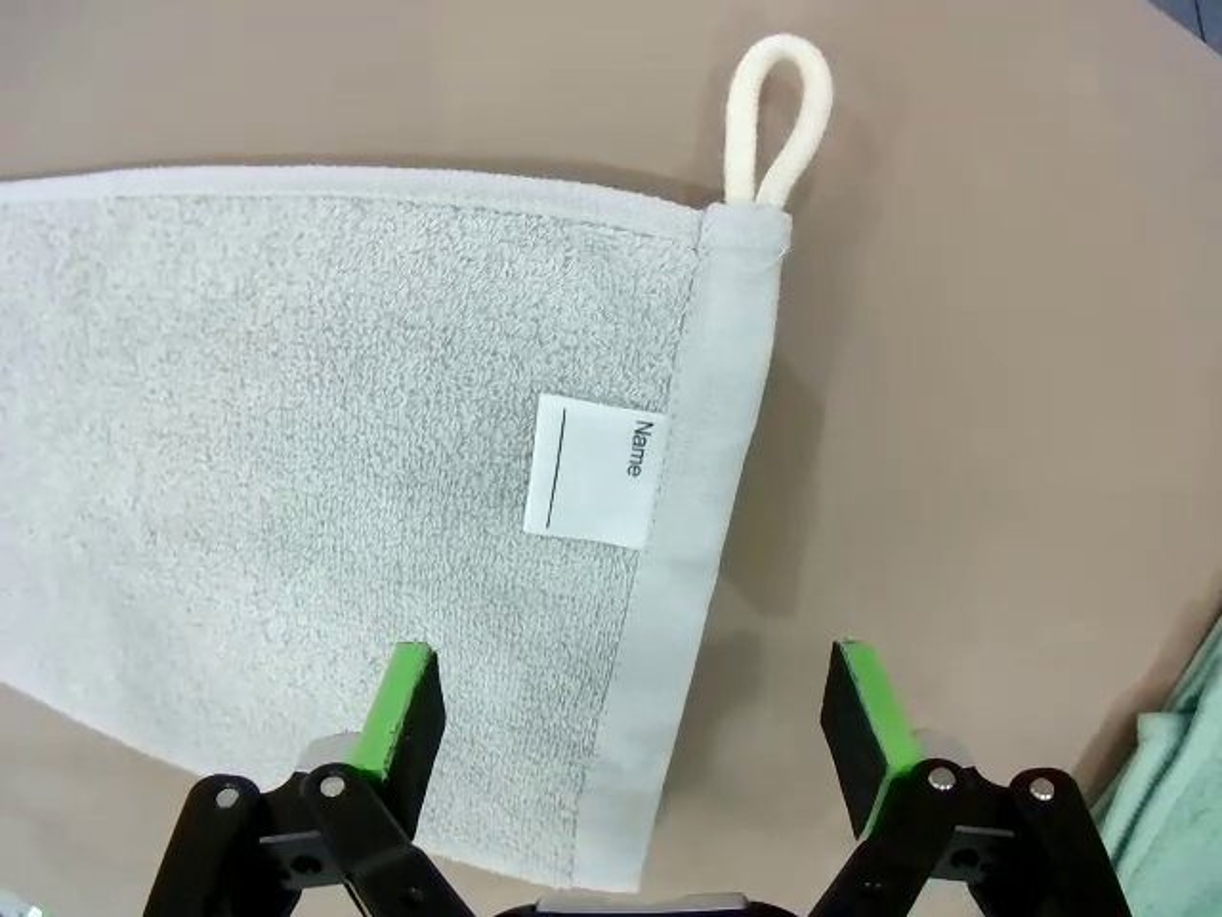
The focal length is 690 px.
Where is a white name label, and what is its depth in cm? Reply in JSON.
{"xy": [589, 497], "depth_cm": 15.3}
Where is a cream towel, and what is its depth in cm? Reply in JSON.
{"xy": [327, 440], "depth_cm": 15.3}
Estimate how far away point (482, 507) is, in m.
0.156
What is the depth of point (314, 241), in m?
0.137
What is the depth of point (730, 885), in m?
0.198
